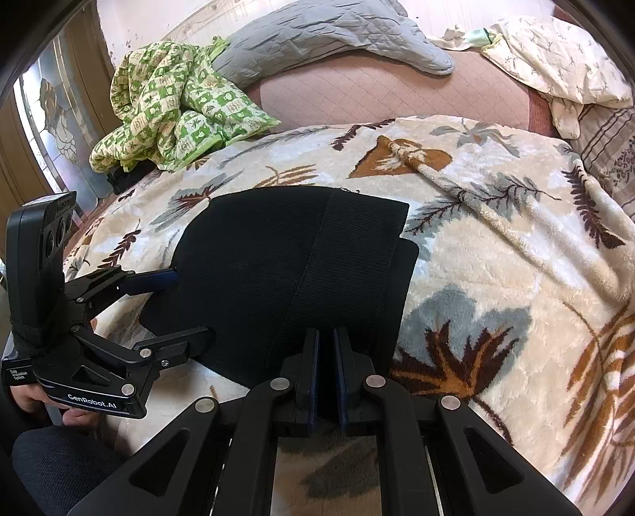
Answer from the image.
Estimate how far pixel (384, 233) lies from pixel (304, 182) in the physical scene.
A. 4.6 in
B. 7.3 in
B. 7.3 in

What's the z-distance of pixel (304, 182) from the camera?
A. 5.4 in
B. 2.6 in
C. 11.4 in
C. 11.4 in

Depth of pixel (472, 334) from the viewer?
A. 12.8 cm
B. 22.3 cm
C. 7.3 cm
A. 12.8 cm

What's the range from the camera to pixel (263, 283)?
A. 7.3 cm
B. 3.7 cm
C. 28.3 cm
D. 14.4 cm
D. 14.4 cm

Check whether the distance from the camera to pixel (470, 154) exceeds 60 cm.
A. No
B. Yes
A. No

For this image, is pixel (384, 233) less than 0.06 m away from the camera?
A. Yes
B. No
B. No

